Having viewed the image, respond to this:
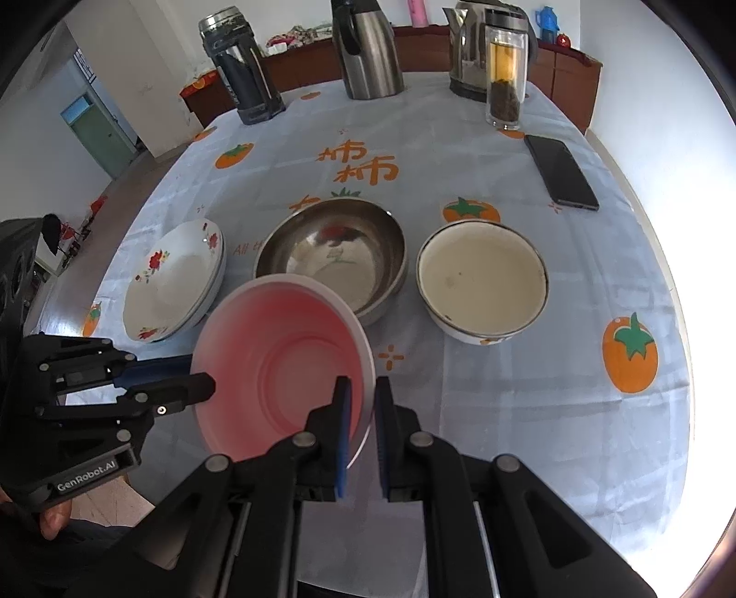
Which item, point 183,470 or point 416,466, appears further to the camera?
point 183,470

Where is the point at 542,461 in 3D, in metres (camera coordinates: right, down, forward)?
(0.144, 0.115, 0.166)

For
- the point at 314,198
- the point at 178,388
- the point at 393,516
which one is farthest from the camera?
the point at 314,198

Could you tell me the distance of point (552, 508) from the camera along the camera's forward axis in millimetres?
46

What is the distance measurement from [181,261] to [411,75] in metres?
0.685

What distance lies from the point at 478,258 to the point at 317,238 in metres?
0.147

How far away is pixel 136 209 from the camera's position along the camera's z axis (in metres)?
2.405

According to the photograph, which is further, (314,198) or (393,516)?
(314,198)

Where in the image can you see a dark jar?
(239, 78)

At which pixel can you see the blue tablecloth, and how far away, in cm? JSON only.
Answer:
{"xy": [529, 391], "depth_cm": 19.2}

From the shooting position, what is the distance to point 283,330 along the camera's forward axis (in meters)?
0.175

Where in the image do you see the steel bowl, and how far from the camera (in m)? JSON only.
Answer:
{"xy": [334, 255], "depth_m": 0.243}

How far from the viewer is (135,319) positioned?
0.276 meters

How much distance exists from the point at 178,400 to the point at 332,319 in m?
0.096

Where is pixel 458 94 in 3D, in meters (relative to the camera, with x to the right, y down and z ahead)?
(0.204, -0.455, 0.423)

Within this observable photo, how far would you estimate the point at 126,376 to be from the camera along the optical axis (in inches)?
4.61

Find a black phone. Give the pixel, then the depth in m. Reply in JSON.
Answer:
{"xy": [561, 173], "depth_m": 0.275}

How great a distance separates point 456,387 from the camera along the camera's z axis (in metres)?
0.208

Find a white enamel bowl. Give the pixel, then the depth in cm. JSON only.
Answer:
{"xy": [483, 281], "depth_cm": 23.9}

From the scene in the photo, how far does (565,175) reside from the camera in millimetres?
272

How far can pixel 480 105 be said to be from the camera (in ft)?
1.299

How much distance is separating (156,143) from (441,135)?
430.8cm

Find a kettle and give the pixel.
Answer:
(467, 51)
